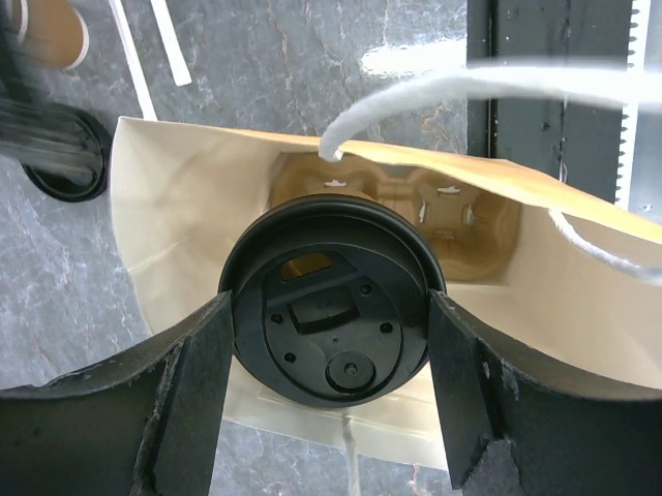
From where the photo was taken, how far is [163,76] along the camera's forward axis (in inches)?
15.15

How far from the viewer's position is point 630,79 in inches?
14.27

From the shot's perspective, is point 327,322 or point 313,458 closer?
point 327,322

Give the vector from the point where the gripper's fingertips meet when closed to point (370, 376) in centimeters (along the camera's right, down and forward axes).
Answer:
(1.4, 3.0, 0.5)

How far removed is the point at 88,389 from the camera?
2.55 inches

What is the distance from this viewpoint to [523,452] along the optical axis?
7.2 cm

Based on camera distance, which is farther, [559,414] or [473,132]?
[473,132]

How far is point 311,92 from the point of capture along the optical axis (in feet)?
1.25

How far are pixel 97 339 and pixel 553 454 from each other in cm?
50.8

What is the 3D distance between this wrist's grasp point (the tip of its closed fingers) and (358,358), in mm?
24

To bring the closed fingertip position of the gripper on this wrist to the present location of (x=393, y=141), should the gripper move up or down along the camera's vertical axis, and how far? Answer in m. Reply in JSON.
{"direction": "up", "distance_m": 0.123}

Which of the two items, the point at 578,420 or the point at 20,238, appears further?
the point at 20,238

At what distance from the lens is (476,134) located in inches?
15.18

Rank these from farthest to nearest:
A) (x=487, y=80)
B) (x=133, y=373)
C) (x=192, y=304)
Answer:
(x=487, y=80), (x=192, y=304), (x=133, y=373)

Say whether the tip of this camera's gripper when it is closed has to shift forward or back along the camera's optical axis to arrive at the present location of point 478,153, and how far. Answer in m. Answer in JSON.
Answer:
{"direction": "forward", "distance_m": 0.241}

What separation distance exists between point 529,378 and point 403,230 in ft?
0.26

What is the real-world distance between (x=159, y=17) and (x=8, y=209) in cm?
25.9

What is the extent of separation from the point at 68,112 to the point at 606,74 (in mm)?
496

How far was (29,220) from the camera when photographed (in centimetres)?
42.9

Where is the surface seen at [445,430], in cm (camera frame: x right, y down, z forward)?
(3.3, 5.5, 12.3)

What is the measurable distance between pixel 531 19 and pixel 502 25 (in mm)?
25

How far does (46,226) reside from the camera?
42.9cm

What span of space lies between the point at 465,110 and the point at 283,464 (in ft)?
1.47

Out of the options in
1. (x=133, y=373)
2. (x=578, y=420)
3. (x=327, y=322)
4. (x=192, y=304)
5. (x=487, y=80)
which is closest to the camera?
(x=578, y=420)

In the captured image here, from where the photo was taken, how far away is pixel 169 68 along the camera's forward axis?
15.07 inches

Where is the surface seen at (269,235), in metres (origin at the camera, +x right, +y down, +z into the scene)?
(-0.024, -0.005, 0.146)

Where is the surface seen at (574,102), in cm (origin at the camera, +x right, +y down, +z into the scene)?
(21.9, -13.5, 36.9)
